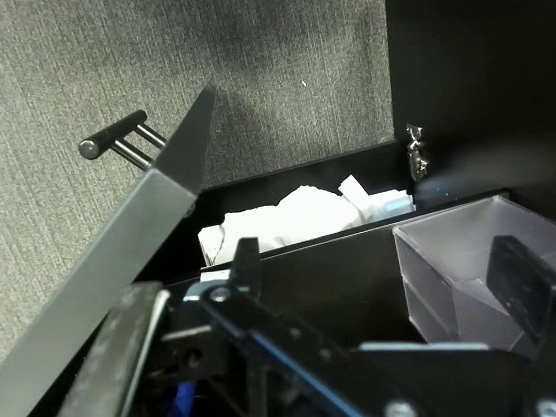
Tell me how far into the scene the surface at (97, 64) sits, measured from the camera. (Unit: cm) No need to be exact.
91 cm.
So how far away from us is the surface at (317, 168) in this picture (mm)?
843 mm.
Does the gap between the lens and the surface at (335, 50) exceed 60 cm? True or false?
True.
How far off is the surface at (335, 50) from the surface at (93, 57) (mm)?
505 mm.
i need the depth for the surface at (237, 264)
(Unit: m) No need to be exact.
0.13 m.
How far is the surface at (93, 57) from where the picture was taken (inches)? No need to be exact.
36 in.
